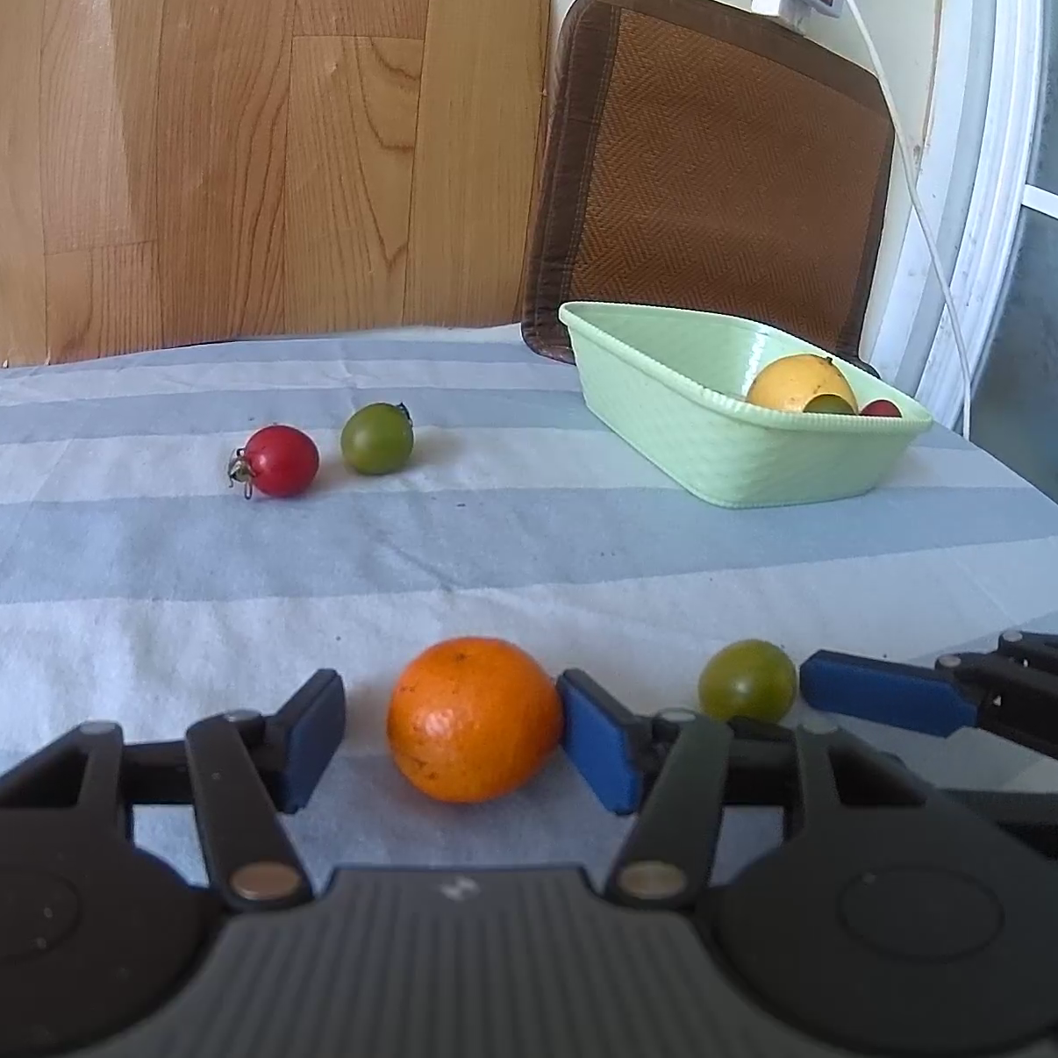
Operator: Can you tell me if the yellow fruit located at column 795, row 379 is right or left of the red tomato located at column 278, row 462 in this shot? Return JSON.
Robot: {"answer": "right"}
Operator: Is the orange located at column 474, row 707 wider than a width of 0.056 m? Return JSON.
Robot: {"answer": false}
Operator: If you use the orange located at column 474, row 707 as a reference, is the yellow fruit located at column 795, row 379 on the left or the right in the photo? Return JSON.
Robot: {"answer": "right"}
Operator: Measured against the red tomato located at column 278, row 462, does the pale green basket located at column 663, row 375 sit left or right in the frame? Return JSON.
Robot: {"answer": "right"}
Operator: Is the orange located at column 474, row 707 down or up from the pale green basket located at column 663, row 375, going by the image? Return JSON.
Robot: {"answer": "down"}
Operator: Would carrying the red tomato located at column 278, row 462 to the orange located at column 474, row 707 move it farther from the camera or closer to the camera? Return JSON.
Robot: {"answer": "closer"}
